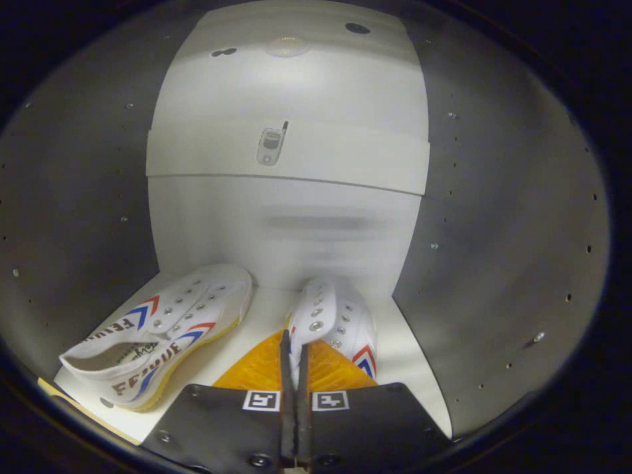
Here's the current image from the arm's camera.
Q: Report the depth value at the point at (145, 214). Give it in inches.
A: 8.8 inches.
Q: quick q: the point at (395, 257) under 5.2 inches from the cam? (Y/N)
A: N.
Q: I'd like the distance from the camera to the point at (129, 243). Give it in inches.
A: 7.6 inches.
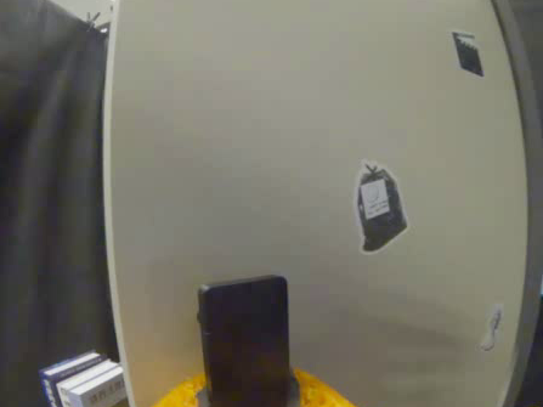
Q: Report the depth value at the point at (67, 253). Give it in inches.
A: 34.5 inches.
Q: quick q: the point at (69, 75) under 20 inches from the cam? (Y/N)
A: N.
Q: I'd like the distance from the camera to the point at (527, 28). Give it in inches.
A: 27.4 inches.
